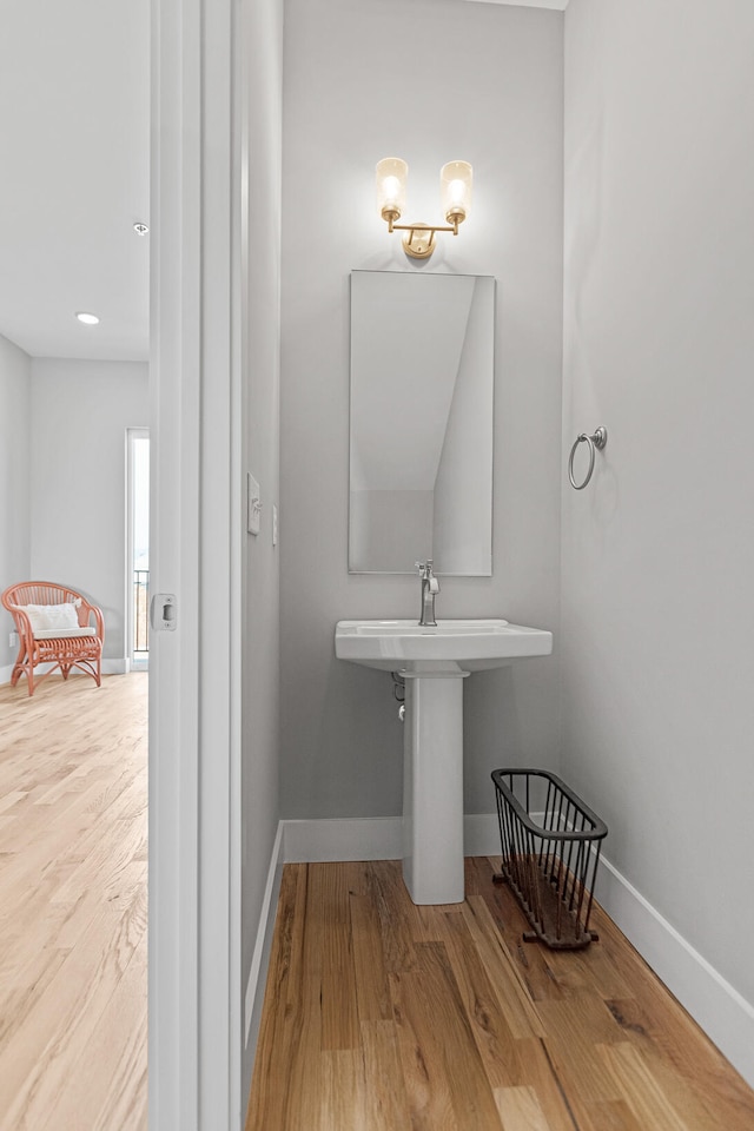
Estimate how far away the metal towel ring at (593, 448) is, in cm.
195.6
